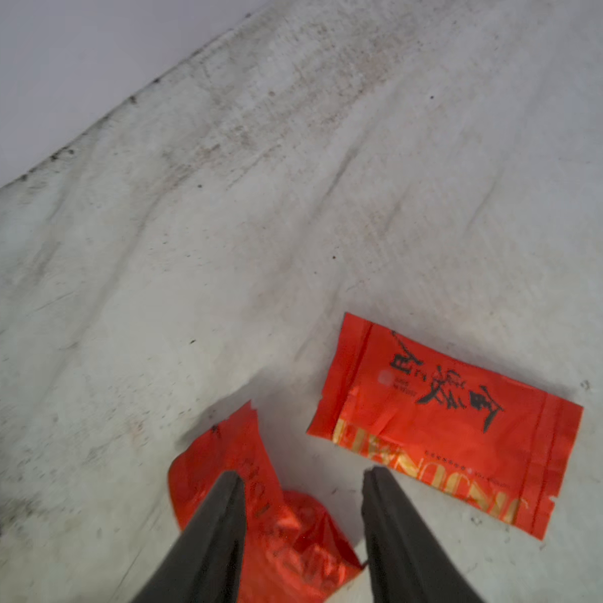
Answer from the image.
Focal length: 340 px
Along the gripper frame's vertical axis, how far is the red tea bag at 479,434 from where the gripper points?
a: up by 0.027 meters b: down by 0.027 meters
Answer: b: down by 0.027 meters
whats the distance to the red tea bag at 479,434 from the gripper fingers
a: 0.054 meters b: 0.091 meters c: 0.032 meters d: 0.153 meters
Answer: b: 0.091 meters
